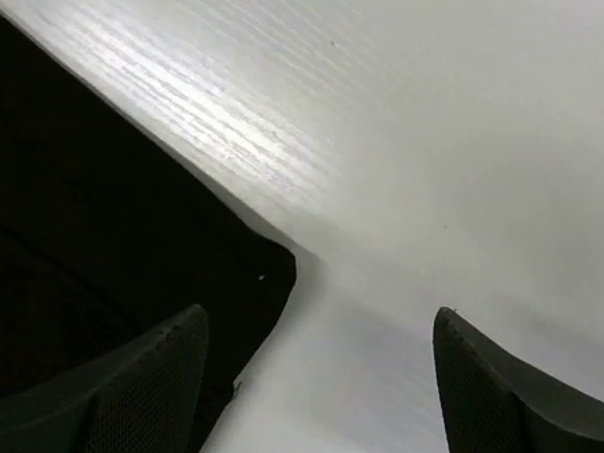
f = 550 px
distance camera pixel (239, 413) 9.2 inches
For this image, determine the depth of pixel (342, 449). 9.0 inches
Pixel (117, 400) and pixel (401, 220): distance? 5.8 inches
Order pixel (18, 407) and pixel (401, 220) by distance to the camera: which is closest? pixel (18, 407)
What depth does the camera see pixel (117, 400) at? 3.6 inches
Estimate how far from the lens pixel (268, 290) is. 8.8 inches
